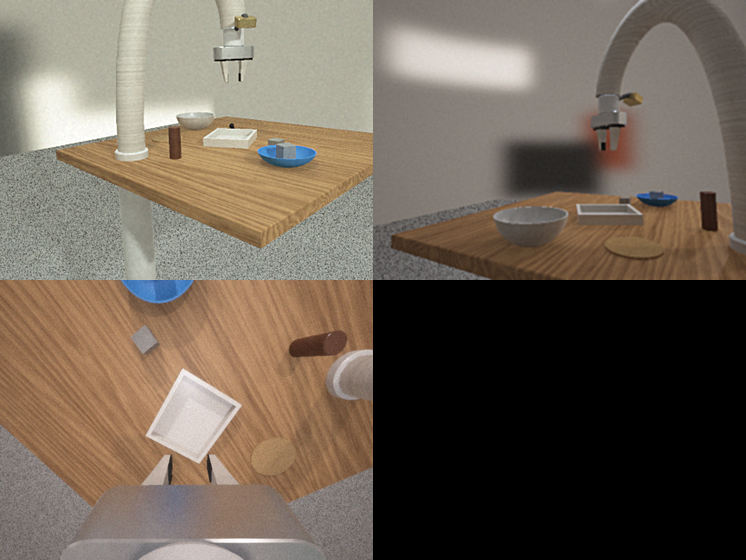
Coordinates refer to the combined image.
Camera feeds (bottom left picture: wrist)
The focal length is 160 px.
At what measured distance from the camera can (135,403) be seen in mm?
339

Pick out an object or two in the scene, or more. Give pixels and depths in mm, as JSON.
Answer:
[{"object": "tray", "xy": [192, 417], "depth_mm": 344}, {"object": "coaster", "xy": [272, 456], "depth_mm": 371}, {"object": "cylinder", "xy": [319, 345], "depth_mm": 226}, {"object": "cube", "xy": [145, 340], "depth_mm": 269}]

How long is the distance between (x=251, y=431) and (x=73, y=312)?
41.6 centimetres

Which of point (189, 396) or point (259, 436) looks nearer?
point (189, 396)

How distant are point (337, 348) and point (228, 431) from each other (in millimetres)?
217

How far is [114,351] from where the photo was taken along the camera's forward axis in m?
0.31

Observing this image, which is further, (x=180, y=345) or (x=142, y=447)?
(x=142, y=447)

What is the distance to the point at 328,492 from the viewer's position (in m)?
1.58

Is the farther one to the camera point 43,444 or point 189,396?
point 43,444

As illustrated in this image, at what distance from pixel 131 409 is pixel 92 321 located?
0.17 metres

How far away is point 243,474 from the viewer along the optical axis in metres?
0.40

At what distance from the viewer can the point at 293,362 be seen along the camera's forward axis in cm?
30.6

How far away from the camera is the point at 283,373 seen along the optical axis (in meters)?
0.31

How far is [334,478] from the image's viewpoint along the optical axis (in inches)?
15.46

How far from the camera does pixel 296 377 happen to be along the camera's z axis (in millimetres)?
315

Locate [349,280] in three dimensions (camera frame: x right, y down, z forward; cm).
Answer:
(26.7, -22.9, 26.1)

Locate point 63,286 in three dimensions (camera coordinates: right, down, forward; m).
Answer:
(-0.211, -0.227, 0.273)

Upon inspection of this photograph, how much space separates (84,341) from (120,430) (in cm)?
18.5
